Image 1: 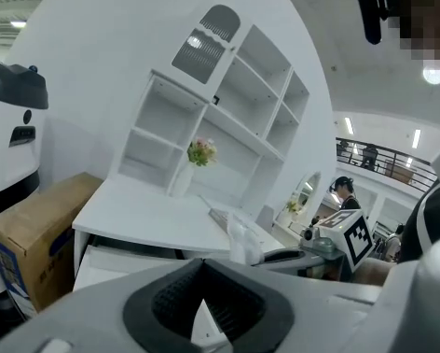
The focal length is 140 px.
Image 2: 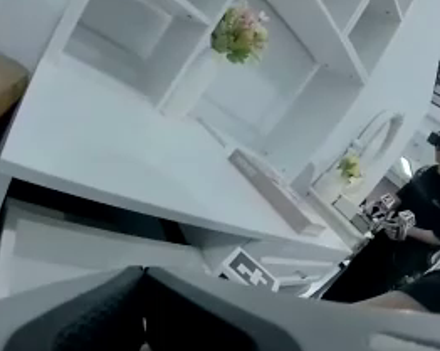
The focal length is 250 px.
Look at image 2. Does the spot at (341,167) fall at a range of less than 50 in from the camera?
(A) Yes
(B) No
B
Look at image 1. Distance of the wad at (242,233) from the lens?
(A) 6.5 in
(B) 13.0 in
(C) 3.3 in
A
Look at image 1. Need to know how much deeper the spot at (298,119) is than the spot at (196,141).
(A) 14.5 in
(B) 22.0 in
A
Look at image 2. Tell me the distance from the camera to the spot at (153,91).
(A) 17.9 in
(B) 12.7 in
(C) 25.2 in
C
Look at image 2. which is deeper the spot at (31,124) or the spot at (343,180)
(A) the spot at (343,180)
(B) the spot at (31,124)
A
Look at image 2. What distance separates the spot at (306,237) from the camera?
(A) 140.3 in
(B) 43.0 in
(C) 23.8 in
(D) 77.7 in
C
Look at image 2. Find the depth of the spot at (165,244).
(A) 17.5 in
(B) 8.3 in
A
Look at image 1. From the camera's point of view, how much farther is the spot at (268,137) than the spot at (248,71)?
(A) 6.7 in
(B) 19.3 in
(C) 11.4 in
B
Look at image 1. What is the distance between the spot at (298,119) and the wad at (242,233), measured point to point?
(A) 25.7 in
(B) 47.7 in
B
